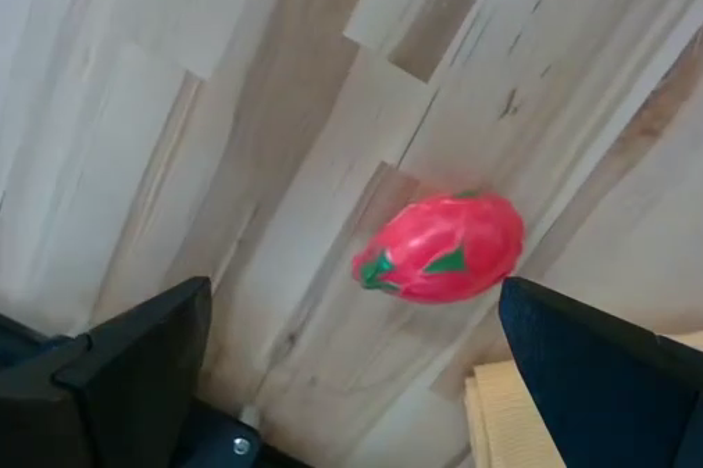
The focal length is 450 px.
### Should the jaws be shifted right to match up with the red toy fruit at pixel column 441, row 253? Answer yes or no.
Yes.

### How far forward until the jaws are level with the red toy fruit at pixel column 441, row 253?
7.0 centimeters.

